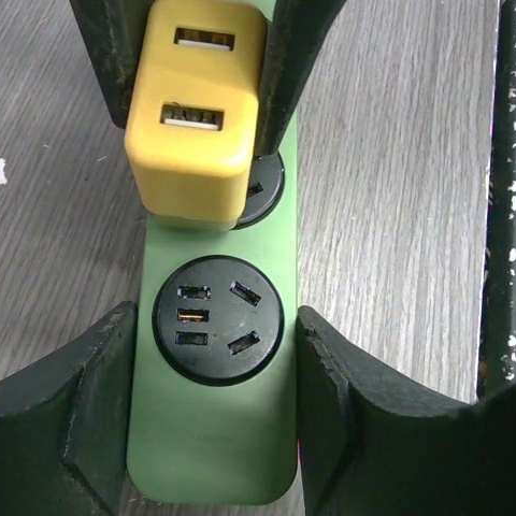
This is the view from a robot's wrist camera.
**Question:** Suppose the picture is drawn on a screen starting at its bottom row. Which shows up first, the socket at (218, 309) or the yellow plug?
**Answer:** the socket

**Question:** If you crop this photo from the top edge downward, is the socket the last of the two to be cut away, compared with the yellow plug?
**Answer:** yes

